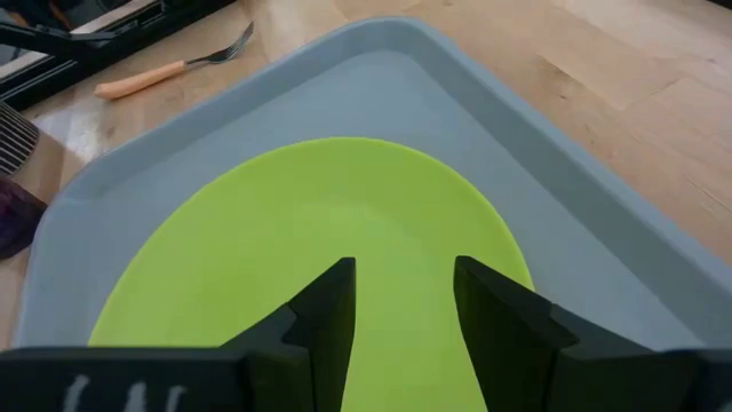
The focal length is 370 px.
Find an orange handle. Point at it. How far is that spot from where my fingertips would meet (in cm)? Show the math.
Where the fingertips would meet: at (403, 272), depth ≈ 10.9 cm
Orange handle: at (110, 90), depth ≈ 41.3 cm
Ahead = object depth - fingertip depth = 41.3 - 10.9 = 30.4 cm
Right of the fingertips ≈ -30.0 cm
Down from the fingertips ≈ -15.1 cm
Distance = √(ahead² + right² + down²) = √(30.4² + (-30.0)² + (-15.1)²) = 45.3 cm
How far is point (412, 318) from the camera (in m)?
0.191
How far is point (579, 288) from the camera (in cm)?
17.9
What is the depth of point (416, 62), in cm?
30.4
